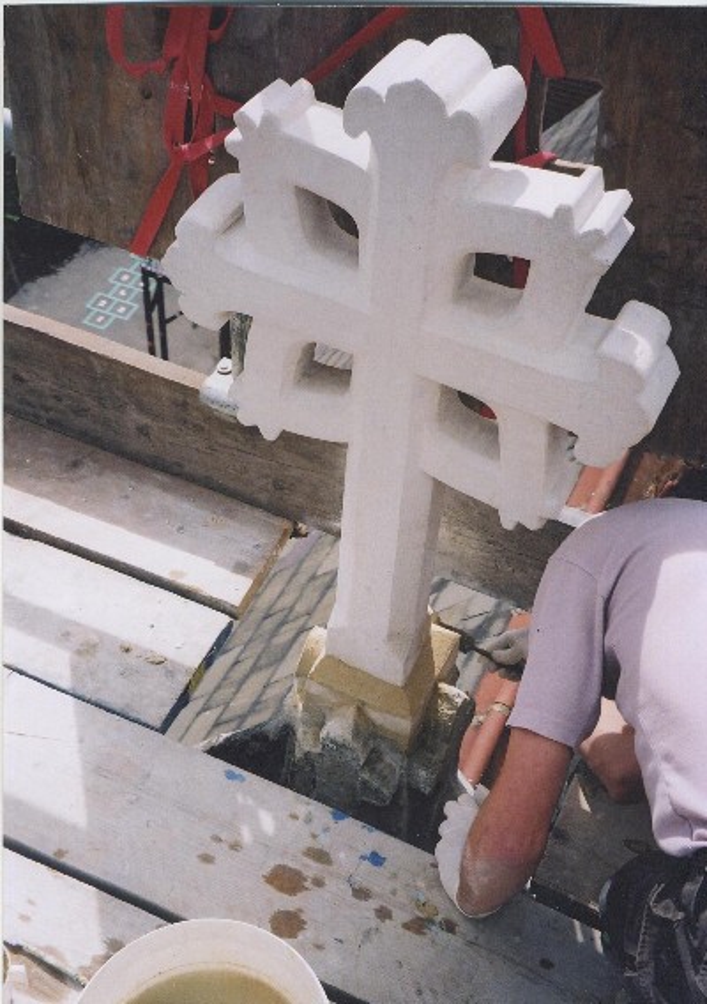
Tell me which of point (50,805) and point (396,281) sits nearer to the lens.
point (396,281)
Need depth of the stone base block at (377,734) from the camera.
around 2.49 m
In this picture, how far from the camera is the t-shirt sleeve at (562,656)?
around 2.24 m
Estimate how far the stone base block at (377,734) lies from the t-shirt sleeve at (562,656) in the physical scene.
around 0.37 m
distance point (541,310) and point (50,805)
around 0.99 m
